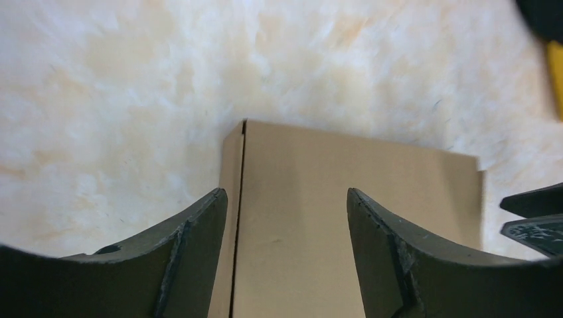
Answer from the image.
tcp to the box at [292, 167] along the approach axis, how far
Tell me briefly.
52 mm ahead.
Is the box within 20 mm of the gripper's line of approach?
no
